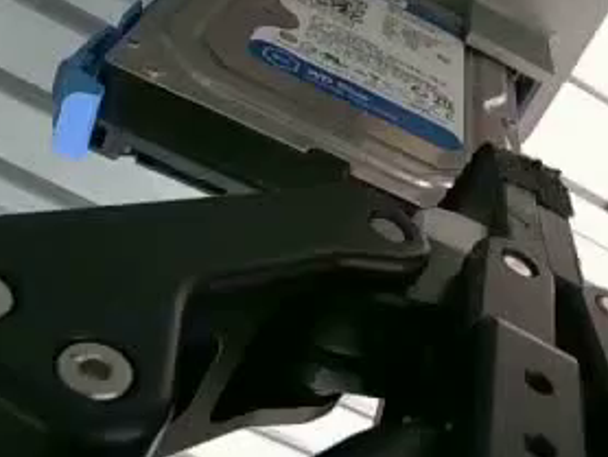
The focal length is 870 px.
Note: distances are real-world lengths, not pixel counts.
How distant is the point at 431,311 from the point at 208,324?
0.029 meters

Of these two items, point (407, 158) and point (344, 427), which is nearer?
point (407, 158)

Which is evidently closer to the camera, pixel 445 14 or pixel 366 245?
pixel 366 245

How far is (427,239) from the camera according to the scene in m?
0.115

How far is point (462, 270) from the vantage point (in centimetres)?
11.8

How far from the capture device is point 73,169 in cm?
38.8

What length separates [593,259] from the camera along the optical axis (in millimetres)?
369

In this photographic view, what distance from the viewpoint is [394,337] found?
0.357ft

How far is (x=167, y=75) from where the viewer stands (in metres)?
0.191

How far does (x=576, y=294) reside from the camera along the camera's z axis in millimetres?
122

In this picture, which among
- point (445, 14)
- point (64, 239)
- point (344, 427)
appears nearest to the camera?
point (64, 239)

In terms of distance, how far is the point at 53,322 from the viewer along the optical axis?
0.261 feet

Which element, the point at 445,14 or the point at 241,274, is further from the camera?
the point at 445,14

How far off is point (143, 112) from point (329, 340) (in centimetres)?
9.8

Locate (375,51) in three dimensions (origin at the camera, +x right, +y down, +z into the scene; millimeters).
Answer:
(21, -50, 249)

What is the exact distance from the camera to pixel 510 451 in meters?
0.078

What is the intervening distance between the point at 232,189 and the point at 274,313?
9.8 cm

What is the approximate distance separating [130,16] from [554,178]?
0.109m

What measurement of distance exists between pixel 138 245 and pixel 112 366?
0.019 meters

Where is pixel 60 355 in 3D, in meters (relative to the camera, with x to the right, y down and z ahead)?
(-0.020, 0.011, 0.076)

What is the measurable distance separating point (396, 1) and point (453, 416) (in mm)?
226

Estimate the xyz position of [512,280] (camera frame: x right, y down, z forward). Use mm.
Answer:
(28, 7, 113)

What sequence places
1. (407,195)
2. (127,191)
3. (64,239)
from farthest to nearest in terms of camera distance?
1. (127,191)
2. (407,195)
3. (64,239)
